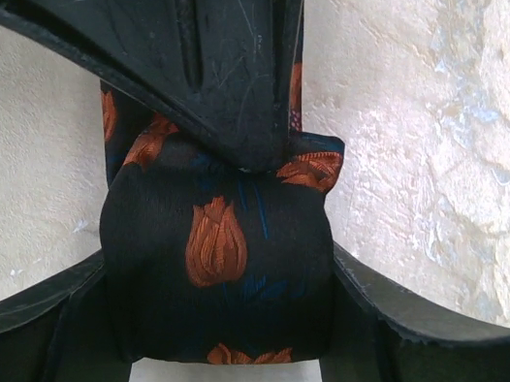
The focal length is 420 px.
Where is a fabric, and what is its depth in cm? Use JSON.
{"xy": [217, 243], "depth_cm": 10.2}
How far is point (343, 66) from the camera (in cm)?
16.7
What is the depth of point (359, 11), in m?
0.170
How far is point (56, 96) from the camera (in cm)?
15.5
